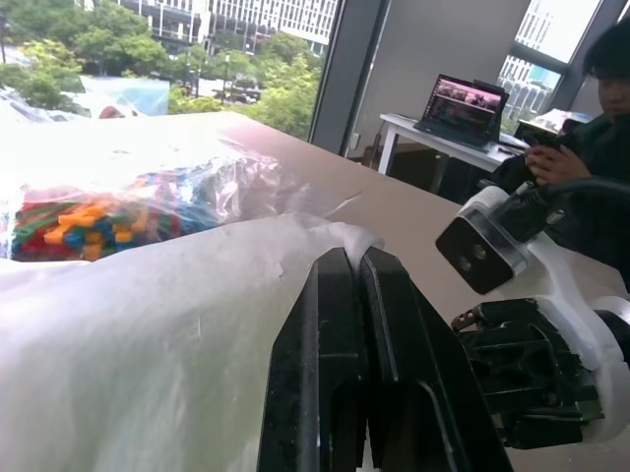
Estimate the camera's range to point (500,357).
That's 14.8 cm.
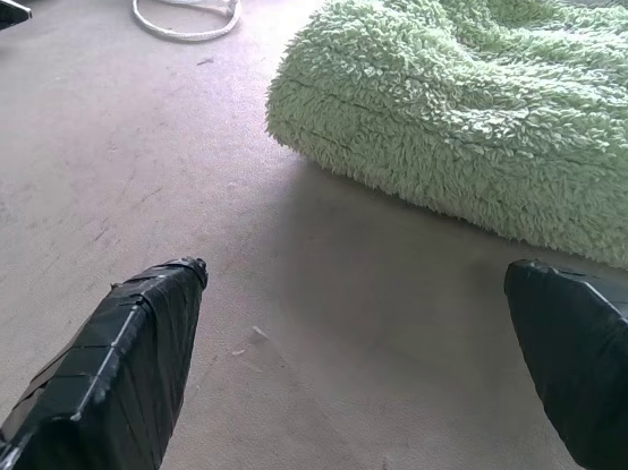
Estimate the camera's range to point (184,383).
That's 8.4 cm.
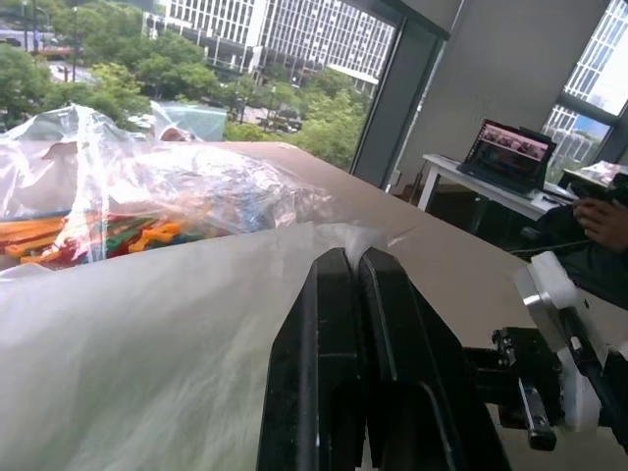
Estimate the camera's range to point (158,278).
That's 9.5 cm.
